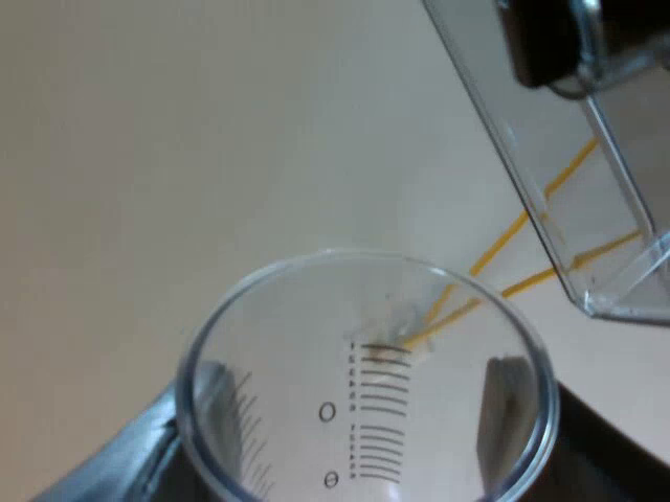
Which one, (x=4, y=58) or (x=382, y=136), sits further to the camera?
(x=382, y=136)

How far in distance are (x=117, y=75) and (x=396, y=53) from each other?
0.357m

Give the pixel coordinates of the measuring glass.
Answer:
[366, 314]

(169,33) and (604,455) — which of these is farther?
(169,33)

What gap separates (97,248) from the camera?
2.403ft

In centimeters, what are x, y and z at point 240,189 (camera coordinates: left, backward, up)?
(12.8, -78.7, 9.6)

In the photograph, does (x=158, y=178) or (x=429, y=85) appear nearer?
(x=158, y=178)

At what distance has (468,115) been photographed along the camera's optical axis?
853mm

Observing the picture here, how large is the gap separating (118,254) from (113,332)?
0.295 feet

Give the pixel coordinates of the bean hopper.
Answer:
(586, 209)

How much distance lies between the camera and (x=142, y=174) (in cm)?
74.5

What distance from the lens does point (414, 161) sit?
2.794ft

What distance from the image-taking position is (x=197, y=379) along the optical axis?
0.105 m

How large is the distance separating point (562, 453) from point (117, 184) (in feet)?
2.372

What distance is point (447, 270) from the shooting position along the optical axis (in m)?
0.812

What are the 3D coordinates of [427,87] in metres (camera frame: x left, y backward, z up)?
(-0.113, -0.856, 0.242)

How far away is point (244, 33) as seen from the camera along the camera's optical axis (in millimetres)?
772

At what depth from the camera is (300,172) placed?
32.10 inches

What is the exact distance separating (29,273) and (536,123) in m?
0.648
